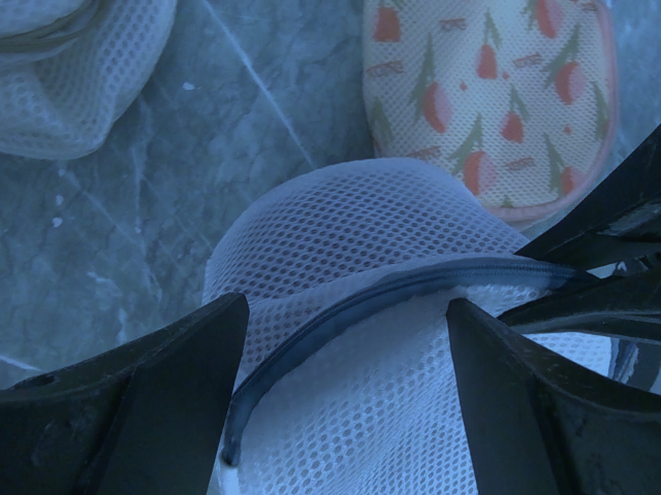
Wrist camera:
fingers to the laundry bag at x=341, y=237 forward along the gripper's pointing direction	1.3 inches.
